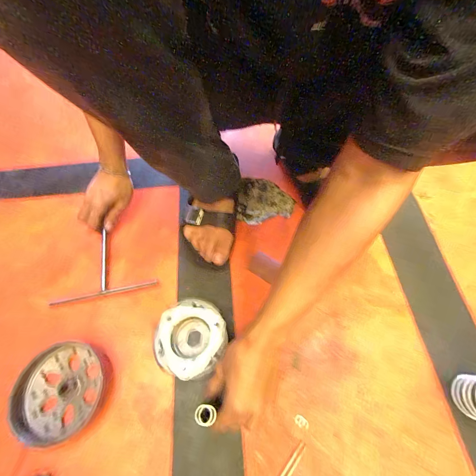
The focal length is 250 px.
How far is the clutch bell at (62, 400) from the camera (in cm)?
37.4
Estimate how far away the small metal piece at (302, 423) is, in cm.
36.2
